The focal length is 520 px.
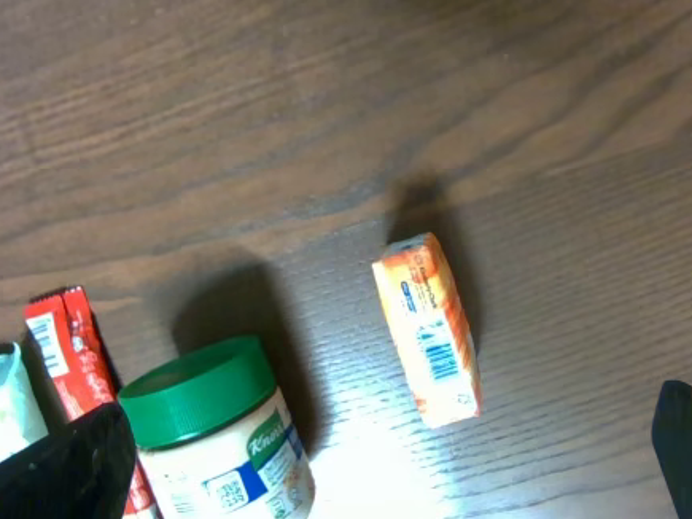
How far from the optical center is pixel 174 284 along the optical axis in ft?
0.90

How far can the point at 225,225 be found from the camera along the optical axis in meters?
0.27

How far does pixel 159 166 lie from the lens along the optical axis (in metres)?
0.27

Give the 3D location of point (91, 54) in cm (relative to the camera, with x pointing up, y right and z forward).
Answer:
(10.3, -12.7, 26.5)

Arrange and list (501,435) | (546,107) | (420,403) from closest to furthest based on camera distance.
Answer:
1. (420,403)
2. (546,107)
3. (501,435)

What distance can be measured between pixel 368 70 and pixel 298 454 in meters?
0.18

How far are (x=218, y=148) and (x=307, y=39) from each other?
0.07 m

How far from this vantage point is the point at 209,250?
271 millimetres

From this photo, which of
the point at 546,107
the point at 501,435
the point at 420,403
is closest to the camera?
the point at 420,403

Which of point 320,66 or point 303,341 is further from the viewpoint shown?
point 303,341

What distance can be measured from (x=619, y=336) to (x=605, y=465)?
0.07 meters

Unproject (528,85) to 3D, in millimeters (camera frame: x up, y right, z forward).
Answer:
(83, 87, 239)

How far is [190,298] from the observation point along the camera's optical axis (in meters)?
0.28

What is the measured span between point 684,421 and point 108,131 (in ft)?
0.90

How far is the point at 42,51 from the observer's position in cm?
26.8

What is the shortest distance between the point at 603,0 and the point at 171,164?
0.22 m

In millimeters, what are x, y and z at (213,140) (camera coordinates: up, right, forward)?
(60, -66, 262)

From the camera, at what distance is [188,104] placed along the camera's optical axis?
10.30 inches

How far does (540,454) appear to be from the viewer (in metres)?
0.26

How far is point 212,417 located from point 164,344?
0.08m

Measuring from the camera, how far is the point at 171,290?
0.28 m

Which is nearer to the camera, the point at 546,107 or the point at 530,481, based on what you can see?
the point at 546,107

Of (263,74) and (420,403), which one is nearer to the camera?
(420,403)
